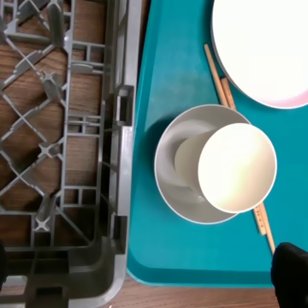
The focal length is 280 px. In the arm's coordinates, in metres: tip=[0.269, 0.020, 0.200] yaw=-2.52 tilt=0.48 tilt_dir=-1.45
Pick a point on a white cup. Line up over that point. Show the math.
White cup: at (236, 168)
Where the gripper would land: (92, 180)
Offset right in the picture: about 0.117 m
Offset up in the picture: about 0.018 m
Picture right, in the arm's axes = (cos(yaw), sin(yaw)) = (cos(-2.52), sin(-2.52)) = (-0.813, -0.582)
Picture up, in the arm's axes = (-sin(yaw), cos(yaw)) = (0.582, -0.813)
Move = offset right * picture right + offset up * picture up = 0.117 * (-0.813, -0.582) + 0.018 * (0.582, -0.813) = (-0.085, -0.083) m
New position = tip + move = (0.269, 0.020) + (-0.085, -0.083) = (0.184, -0.063) m
Length of the move = sqrt((-0.085)^2 + (-0.083)^2) = 0.119 m
Lined up before moving (within 0.02 m)? 0.119 >= 0.02, so no
